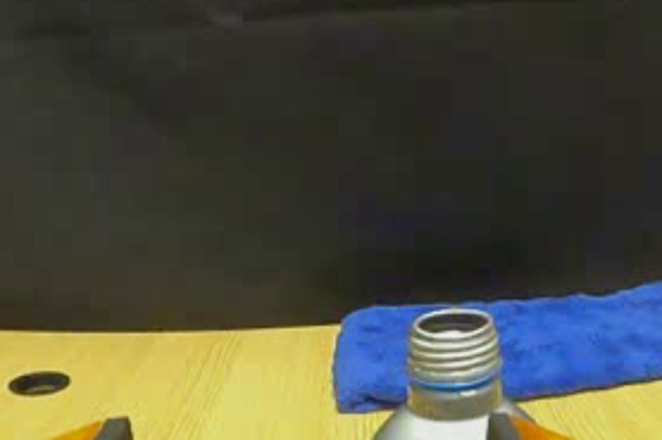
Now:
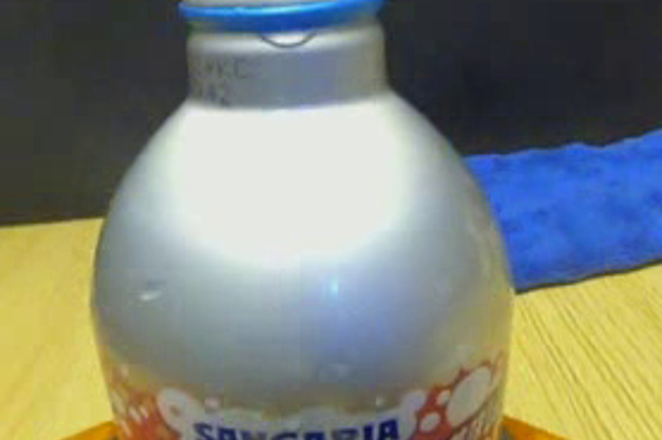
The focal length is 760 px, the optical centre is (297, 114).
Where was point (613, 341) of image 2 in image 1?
[588, 434]
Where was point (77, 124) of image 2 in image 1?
[192, 262]
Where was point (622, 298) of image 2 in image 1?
[599, 406]
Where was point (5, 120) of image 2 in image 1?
[130, 249]
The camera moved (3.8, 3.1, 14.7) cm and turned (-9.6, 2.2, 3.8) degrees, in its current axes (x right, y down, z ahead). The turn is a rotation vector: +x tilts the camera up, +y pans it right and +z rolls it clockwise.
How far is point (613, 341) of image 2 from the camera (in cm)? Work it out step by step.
In image 1: (588, 434)
Lens distortion: too large to triangulate
Estimated depth ≈ 27.6 cm
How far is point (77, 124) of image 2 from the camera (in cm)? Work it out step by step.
In image 1: (192, 262)
Lens distortion: too large to triangulate
Estimated depth ≈ 50.7 cm
